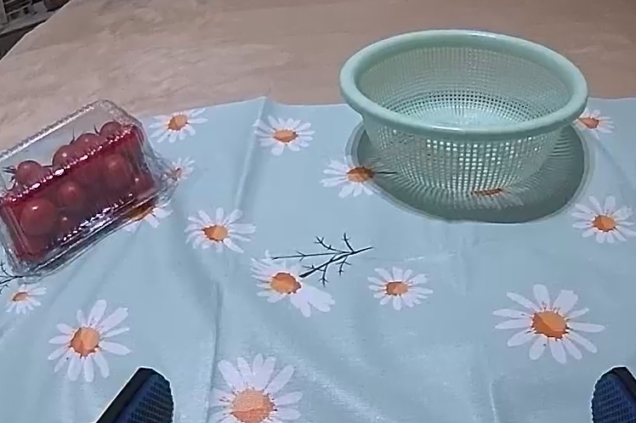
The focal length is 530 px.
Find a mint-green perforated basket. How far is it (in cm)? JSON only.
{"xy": [463, 108], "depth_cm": 52.3}
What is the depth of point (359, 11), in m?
0.81
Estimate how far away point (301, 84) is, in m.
0.58
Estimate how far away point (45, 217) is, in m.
0.36
